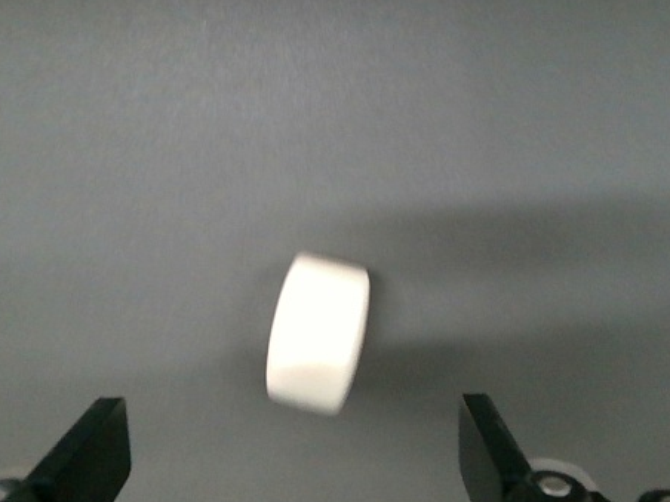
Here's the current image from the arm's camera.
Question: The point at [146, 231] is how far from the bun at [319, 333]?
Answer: The vector from the bun at [319, 333] to the point at [146, 231] has a length of 10.2 cm.

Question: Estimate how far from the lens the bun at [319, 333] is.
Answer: From the lens, the bun at [319, 333] is about 22.3 cm away.

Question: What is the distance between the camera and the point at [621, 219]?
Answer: The point at [621, 219] is at a depth of 25.2 cm.

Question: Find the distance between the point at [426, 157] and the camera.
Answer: Along the camera's viewing axis, the point at [426, 157] is 25.3 cm out.

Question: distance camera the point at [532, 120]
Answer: The depth of the point at [532, 120] is 24.8 cm.

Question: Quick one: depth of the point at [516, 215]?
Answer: The picture puts the point at [516, 215] at a depth of 25.5 cm.

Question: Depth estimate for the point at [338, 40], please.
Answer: The depth of the point at [338, 40] is 24.7 cm.

